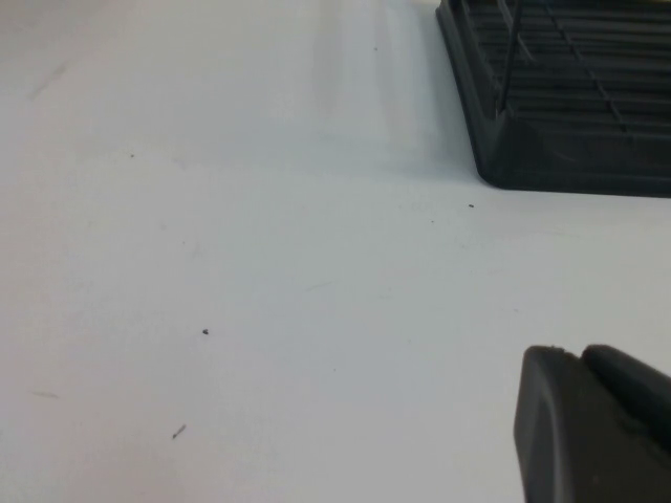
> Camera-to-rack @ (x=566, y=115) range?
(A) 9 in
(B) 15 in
B
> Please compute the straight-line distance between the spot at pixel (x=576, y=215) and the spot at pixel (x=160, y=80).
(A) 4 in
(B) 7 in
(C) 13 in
C
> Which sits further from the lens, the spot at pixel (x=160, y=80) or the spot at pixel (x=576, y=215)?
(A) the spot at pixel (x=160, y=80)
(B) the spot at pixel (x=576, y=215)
A
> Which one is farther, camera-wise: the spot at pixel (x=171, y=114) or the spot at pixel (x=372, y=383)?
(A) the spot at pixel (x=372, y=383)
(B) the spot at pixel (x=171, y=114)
B
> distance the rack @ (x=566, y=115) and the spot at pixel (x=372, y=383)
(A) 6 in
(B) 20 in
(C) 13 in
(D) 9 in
D
